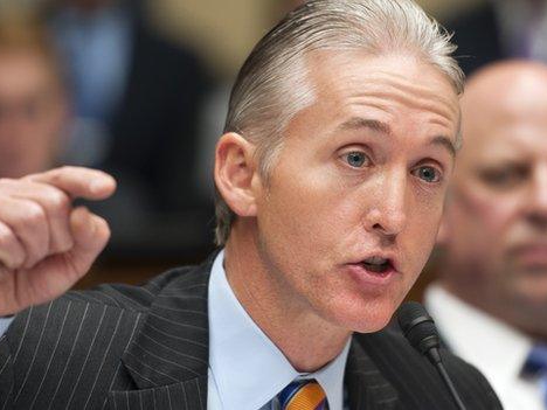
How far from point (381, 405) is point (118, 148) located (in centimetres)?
605

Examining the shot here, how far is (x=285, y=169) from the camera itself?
16.8 feet

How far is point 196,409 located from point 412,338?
0.40m

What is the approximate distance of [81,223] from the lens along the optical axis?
4155mm

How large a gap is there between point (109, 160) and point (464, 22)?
1.55m

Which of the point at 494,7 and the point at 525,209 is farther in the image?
the point at 494,7

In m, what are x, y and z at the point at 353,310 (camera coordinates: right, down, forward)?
(0.14, 0.18, 4.93)

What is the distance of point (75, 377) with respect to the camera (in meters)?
4.96

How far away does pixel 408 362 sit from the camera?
5814 millimetres

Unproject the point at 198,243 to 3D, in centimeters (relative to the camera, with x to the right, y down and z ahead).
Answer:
(-25, 13, 941)

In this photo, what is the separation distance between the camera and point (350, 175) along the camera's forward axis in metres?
5.00

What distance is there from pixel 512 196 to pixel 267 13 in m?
5.65

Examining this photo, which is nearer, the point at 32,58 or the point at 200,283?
the point at 200,283

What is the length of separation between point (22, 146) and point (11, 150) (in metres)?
0.06

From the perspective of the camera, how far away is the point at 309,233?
5.03m

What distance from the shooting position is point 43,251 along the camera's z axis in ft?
13.6

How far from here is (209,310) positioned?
5.39 metres

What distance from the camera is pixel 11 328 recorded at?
4.97 meters

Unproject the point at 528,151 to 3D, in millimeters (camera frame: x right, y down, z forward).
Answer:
(646, -136, 7253)

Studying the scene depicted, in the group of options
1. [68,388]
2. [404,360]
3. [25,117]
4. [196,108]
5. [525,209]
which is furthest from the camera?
[196,108]

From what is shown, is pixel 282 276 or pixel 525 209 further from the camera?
pixel 525 209

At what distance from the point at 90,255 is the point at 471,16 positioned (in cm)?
744

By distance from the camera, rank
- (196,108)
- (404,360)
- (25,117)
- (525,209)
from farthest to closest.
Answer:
1. (196,108)
2. (25,117)
3. (525,209)
4. (404,360)
